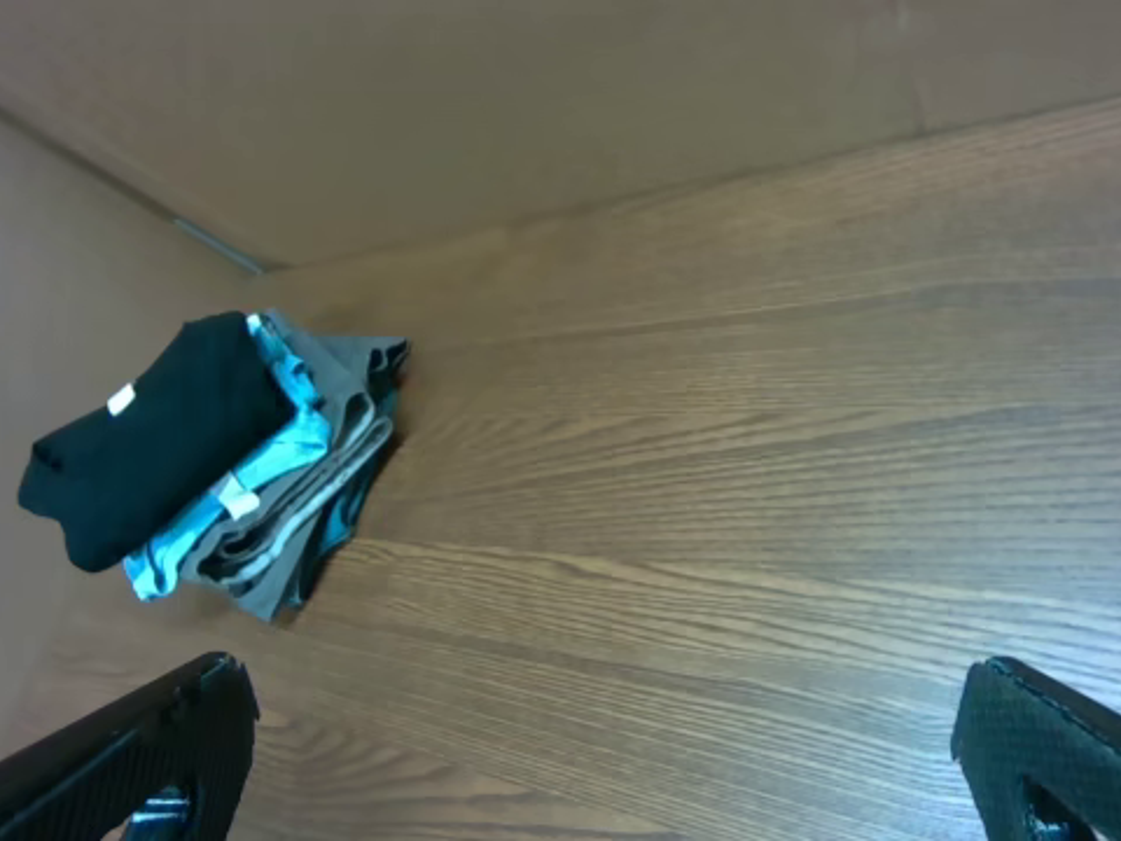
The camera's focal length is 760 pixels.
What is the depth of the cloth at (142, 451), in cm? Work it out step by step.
Real size ~ 22.5 cm
Edges: (56, 519), (260, 359)
Size in pixels = sqrt((260 - 56)**2 + (519 - 359)**2) = 259 px
Distance from the camera = focal length * real size / size in pixels = 760 * 22.5 / 259 = 66.0 cm
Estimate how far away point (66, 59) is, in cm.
75.5
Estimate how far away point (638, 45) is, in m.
0.60
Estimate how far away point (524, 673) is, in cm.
55.1
